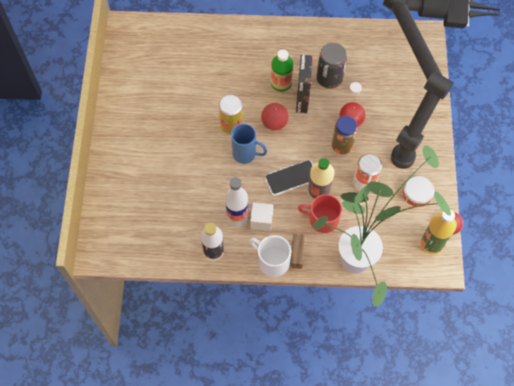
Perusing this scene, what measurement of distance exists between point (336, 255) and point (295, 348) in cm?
78.4

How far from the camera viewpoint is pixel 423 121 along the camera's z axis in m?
2.14

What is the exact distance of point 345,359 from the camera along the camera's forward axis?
9.364 feet

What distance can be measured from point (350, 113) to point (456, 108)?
113.6cm

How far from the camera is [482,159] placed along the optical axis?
10.458ft

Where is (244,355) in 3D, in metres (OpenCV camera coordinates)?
(-0.045, 0.582, 2.860)

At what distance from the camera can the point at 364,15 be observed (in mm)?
3476

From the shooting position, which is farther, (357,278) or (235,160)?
(235,160)

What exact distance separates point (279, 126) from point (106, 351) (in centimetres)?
112.3

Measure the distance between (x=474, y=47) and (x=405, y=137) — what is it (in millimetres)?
1417

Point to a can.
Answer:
[367,170]

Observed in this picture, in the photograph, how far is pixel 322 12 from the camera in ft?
11.43

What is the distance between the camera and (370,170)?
2.17 metres

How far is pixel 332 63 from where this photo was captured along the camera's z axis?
2.29 metres

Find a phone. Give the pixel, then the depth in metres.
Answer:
(289, 178), 2.282 metres

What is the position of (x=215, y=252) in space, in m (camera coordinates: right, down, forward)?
(-0.111, 0.158, 2.126)

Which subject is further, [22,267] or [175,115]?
[22,267]

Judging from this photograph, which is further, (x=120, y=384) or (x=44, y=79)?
(x=44, y=79)

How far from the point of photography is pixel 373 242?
2.10 m
